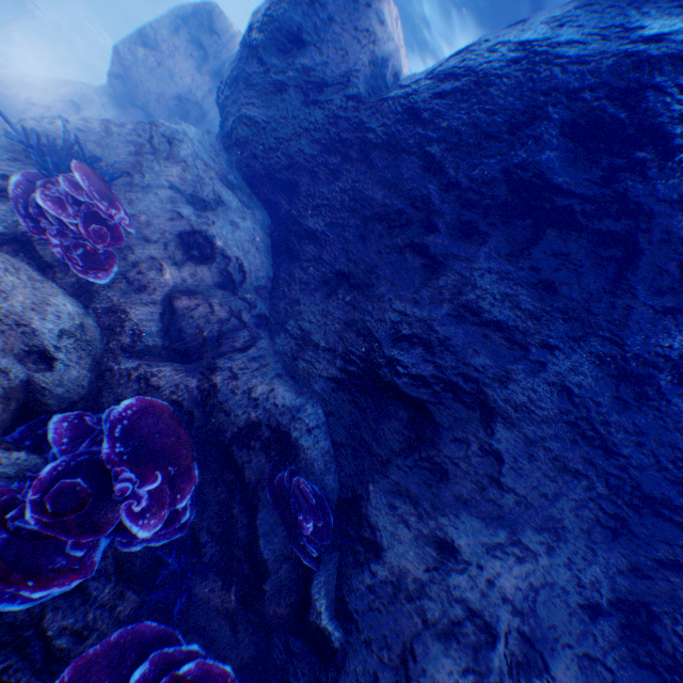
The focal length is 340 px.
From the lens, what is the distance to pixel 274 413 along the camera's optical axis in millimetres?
4035

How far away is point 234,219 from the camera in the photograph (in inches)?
213

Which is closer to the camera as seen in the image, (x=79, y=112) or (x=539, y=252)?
(x=539, y=252)

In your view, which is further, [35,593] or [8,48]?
[8,48]

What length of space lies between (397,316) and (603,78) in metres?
3.11

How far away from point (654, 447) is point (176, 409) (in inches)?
196

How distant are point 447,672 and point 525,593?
103 cm

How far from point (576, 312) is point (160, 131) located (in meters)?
6.20

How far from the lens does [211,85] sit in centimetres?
927

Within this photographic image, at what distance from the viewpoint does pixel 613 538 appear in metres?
3.45

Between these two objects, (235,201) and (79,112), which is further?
(79,112)

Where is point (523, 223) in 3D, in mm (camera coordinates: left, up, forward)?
(-2158, 1399, 4051)

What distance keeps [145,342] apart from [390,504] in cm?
337

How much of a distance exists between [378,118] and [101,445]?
16.3 feet

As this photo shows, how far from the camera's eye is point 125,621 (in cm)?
286

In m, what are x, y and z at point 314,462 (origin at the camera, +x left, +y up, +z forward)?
(0.32, -1.42, 4.02)

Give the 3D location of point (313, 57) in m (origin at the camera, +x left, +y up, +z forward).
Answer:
(0.44, 4.40, 5.29)

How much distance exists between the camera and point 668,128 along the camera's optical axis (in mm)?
3209

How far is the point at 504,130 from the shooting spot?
395cm

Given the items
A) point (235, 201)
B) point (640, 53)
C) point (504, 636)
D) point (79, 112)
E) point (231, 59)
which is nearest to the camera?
point (504, 636)

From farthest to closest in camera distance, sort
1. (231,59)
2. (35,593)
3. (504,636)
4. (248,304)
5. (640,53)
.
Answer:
1. (231,59)
2. (248,304)
3. (640,53)
4. (504,636)
5. (35,593)

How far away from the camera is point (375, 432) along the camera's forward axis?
3947 millimetres

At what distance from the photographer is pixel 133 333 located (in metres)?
3.92
